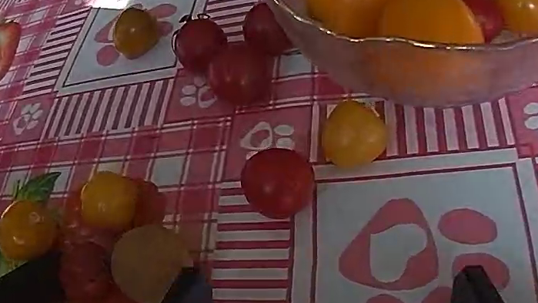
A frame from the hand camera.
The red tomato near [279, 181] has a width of 2.1 cm.
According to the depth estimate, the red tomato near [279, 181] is 13.4 cm from the camera.
